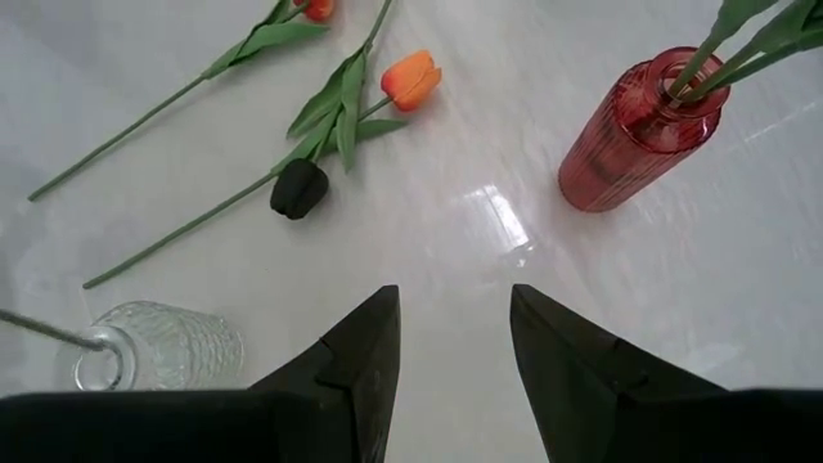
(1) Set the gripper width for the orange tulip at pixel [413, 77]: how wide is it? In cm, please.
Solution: 4.1 centimetres
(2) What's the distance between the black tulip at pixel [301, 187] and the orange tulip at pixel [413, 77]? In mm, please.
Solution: 114 millimetres
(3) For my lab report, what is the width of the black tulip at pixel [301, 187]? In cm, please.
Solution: 3.3 centimetres
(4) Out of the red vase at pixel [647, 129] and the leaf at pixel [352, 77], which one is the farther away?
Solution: the leaf
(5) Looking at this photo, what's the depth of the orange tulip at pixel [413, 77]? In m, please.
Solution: 0.306 metres
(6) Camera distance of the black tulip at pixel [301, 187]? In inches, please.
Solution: 11.5 inches
